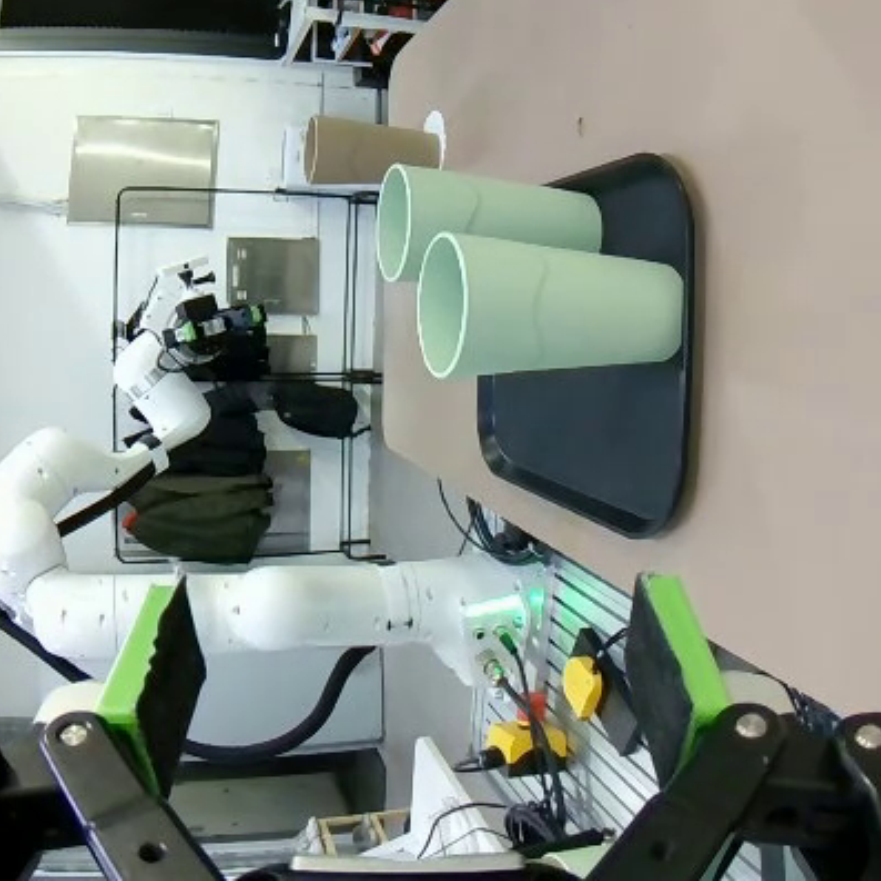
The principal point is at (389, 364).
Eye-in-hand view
1. Camera-frame coordinates of the mint cup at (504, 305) (x right, y down, z forward), in meters?
(0.062, -0.041, 0.444)
